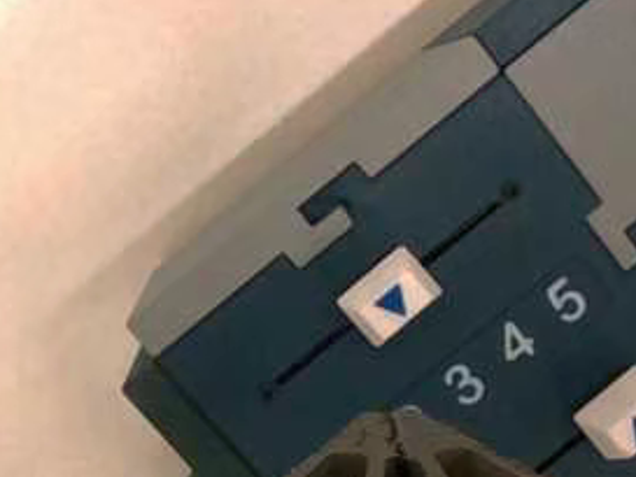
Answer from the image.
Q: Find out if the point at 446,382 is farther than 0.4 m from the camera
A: No.
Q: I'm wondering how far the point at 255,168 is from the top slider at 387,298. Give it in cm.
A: 10.2
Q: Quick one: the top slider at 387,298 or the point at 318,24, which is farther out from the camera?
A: point at 318,24
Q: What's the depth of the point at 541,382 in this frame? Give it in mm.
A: 229
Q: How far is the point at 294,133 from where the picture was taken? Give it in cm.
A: 30.5
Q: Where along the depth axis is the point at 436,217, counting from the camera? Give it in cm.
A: 22.3
